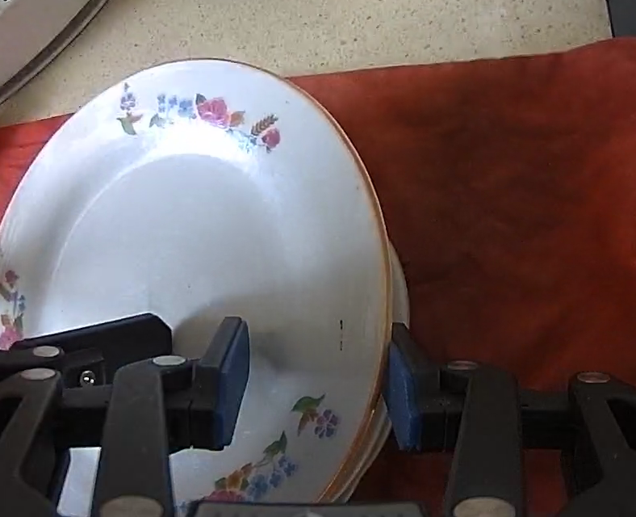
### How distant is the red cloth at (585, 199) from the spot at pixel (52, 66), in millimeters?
around 366 millimeters

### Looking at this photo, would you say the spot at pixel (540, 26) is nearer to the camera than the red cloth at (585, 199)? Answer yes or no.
no

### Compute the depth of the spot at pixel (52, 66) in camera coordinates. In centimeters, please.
around 39.0 centimeters

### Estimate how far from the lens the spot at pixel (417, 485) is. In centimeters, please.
around 16.8 centimeters

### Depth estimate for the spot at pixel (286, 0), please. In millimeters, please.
around 328 millimeters

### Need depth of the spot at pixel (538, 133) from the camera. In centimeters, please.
around 22.0 centimeters

